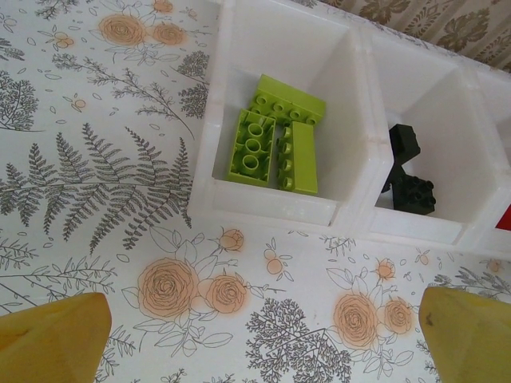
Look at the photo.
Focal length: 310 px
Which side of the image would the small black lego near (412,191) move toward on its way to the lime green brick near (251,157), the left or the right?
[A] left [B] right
[A] left

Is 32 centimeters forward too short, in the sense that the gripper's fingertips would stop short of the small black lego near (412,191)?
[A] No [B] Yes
[A] No

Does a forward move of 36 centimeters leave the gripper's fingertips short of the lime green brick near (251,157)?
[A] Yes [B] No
[B] No

